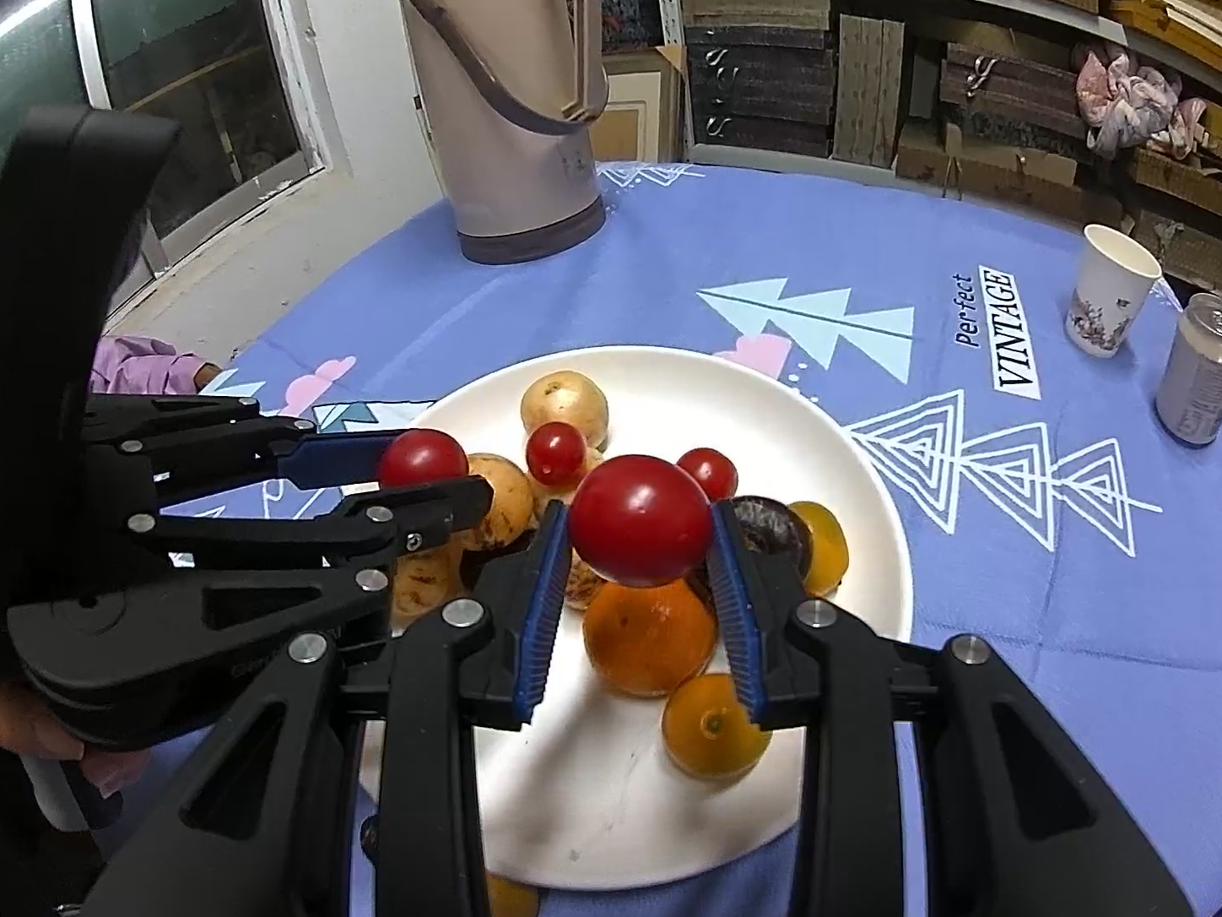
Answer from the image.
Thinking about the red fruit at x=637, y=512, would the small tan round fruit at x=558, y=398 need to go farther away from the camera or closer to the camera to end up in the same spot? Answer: closer
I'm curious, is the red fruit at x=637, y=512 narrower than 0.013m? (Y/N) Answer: N
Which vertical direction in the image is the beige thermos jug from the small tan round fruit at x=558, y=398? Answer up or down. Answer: up
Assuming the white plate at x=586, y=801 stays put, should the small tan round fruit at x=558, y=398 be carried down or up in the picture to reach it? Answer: down
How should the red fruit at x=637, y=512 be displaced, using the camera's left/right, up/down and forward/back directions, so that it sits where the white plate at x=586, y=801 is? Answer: left 0.019m, down 0.123m, forward 0.035m
